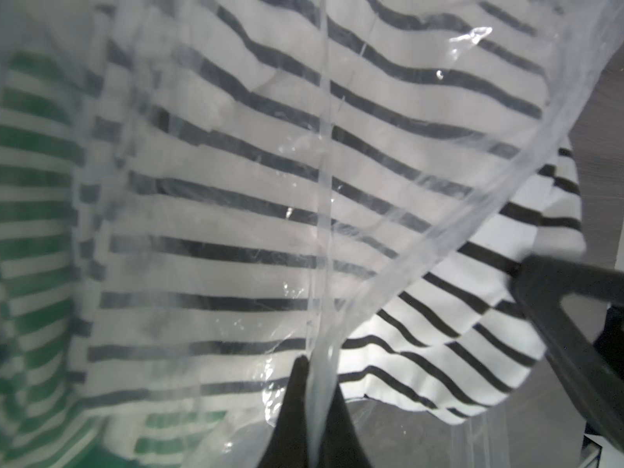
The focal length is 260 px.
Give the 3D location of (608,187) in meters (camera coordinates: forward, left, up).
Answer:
(0.344, -0.373, 0.055)

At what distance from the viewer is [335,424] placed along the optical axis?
0.066 m

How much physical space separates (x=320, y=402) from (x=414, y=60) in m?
0.117

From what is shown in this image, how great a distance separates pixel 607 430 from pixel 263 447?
0.146m

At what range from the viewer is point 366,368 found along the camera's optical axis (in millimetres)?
165

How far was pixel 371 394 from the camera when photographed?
0.171m

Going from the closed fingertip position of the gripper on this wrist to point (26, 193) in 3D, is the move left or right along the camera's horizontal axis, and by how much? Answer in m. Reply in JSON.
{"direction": "left", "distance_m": 0.100}

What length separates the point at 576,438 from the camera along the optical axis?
0.408 meters

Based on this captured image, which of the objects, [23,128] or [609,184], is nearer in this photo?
[23,128]

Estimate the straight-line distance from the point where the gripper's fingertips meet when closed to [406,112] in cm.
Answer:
10.4

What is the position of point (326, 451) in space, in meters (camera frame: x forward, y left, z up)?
(0.060, -0.003, -0.046)

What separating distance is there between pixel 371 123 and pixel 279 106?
0.123 feet

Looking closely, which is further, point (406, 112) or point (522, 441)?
point (522, 441)

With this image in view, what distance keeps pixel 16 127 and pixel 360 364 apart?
18.8 centimetres

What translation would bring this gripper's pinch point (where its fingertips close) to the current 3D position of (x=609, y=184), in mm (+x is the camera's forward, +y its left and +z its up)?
(249, -378, 108)

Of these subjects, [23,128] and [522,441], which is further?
[522,441]

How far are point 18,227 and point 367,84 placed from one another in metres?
0.140

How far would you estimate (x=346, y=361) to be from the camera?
158mm

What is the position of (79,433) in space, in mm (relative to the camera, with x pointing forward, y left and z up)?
(107, 98, -79)

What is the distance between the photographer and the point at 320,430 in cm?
6.8

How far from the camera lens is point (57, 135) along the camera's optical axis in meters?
0.091

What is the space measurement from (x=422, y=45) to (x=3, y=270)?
17.4 centimetres

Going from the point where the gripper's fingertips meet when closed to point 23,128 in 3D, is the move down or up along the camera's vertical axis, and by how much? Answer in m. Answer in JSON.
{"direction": "up", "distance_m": 0.084}

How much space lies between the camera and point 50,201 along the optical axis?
9.4cm

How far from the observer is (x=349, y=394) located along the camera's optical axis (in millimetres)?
165
